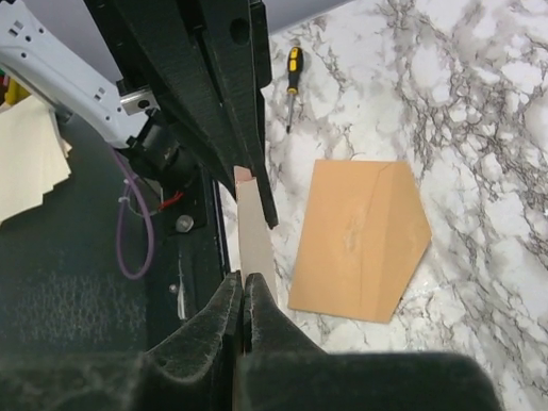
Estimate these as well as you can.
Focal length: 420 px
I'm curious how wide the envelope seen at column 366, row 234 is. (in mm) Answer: About 161 mm.
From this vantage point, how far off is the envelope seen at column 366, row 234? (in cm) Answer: About 54.6 cm.
